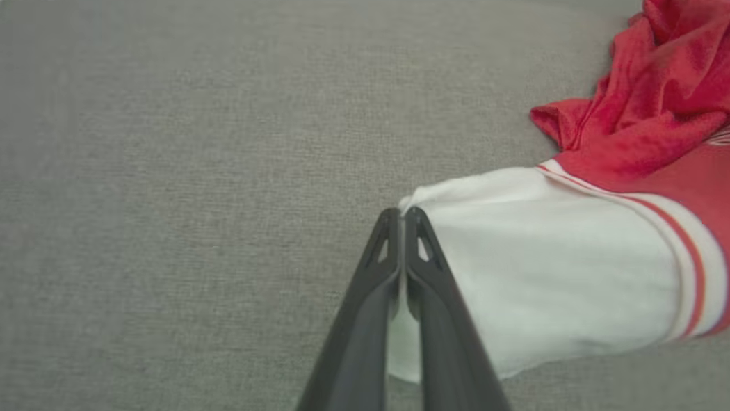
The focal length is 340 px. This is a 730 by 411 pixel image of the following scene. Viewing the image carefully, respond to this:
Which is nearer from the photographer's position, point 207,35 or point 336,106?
point 336,106

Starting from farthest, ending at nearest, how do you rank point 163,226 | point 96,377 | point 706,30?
point 706,30
point 163,226
point 96,377

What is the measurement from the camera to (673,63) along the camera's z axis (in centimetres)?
19.5

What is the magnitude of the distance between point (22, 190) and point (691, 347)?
1.083 ft

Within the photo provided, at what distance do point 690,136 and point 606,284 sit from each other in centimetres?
14.8

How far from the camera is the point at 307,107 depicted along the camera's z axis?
0.201m

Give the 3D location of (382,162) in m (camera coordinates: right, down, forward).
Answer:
(0.009, -0.023, 0.183)

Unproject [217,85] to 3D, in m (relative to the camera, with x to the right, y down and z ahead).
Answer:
(-0.089, -0.073, 0.209)

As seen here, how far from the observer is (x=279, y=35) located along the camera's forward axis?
0.236m

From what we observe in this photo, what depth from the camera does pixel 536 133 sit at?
196 millimetres

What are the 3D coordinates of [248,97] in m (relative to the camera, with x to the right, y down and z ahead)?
(-0.069, -0.065, 0.204)

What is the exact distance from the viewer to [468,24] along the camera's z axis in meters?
0.255

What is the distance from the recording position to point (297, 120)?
0.196 m

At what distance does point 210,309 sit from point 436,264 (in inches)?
4.28

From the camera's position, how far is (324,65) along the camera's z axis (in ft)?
0.722

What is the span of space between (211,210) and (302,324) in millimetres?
71

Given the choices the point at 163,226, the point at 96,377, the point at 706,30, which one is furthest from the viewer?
the point at 706,30

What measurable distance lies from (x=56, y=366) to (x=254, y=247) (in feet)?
0.284

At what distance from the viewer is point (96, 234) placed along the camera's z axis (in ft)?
0.530

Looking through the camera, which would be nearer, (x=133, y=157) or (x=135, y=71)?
(x=133, y=157)

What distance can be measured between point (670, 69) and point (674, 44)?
0.031 m

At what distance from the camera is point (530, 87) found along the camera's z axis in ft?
0.714
